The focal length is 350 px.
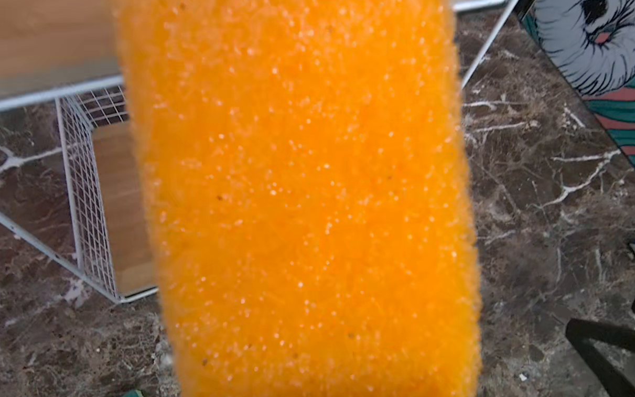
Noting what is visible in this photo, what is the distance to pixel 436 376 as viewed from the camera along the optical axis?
0.074 metres

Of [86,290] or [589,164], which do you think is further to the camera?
[589,164]

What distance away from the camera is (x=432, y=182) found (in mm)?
75

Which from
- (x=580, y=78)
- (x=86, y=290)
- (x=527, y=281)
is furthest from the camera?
(x=580, y=78)

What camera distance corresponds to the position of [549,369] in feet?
1.165

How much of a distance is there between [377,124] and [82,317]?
0.369m

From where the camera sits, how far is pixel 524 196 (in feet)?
1.485

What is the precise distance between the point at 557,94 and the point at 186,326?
2.111 ft

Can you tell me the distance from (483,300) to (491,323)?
0.025 m

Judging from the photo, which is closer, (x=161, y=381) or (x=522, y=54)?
(x=161, y=381)

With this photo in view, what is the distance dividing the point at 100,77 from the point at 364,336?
0.149m

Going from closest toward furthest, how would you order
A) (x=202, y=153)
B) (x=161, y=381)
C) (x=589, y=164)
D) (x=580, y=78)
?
(x=202, y=153), (x=161, y=381), (x=589, y=164), (x=580, y=78)

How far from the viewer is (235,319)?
0.072 m

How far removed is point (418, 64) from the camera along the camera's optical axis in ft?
0.245

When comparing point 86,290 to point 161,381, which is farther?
point 86,290

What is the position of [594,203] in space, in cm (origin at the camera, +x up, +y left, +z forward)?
(-0.7, -36.8, 46.0)

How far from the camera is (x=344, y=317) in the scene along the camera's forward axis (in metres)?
0.073

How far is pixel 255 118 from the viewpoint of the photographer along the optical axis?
72 mm

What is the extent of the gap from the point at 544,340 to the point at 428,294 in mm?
390

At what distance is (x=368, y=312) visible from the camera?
0.240 ft

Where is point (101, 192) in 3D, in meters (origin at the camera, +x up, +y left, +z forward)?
(0.005, 0.224, 0.376)

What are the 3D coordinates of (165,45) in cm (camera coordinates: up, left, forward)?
(2.7, 2.9, 7.1)

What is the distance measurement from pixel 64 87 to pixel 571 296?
491 mm
